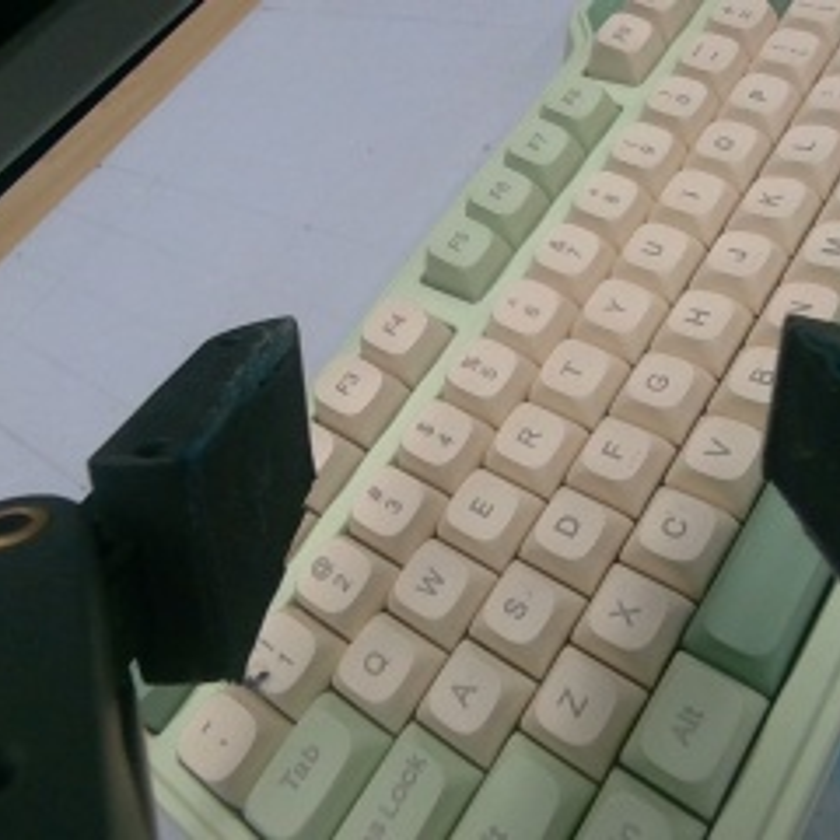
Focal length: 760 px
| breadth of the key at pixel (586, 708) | 17 mm |
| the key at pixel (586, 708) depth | 134 mm |
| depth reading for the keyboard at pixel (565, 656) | 143 mm |
